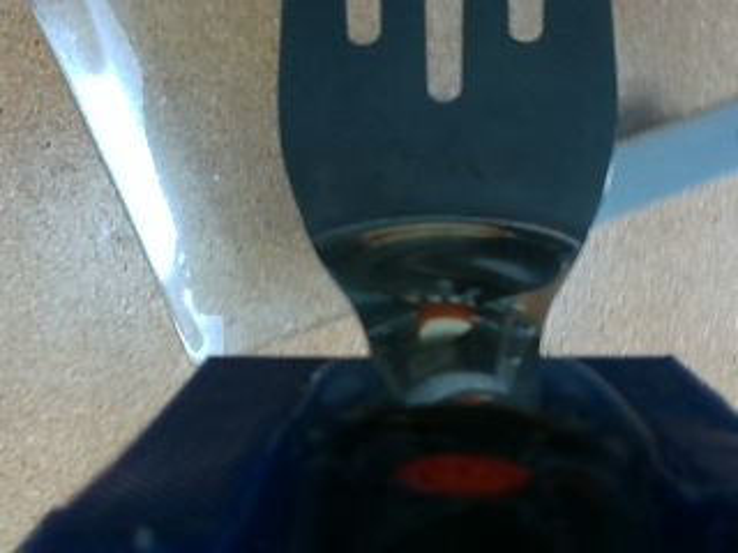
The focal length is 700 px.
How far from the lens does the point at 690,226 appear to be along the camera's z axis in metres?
0.288

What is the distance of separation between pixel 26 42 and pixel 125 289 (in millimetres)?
96

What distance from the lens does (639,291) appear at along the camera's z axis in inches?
11.48

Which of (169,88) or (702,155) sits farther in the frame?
(169,88)

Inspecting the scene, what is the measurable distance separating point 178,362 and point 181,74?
11.1 cm

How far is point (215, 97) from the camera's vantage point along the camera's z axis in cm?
26.6

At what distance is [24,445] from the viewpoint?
0.280 metres

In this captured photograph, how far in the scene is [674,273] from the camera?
0.955ft

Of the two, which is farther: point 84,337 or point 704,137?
point 84,337

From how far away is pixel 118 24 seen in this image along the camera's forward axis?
0.259 meters

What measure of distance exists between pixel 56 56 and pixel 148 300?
9.5 cm

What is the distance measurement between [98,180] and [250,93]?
6.6 cm

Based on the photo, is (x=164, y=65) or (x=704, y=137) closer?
(x=704, y=137)

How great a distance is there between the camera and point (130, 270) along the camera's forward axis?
0.273 m

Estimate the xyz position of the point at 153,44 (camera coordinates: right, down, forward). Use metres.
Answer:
(-0.084, -0.085, 0.261)

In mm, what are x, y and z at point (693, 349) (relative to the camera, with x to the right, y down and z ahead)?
(131, 31, 297)

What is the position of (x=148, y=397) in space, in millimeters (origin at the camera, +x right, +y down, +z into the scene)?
(-92, 49, 281)

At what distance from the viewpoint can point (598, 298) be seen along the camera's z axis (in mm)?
291

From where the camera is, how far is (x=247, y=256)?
10.89 inches

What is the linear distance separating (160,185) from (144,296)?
0.143 ft

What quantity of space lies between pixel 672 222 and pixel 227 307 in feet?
0.598
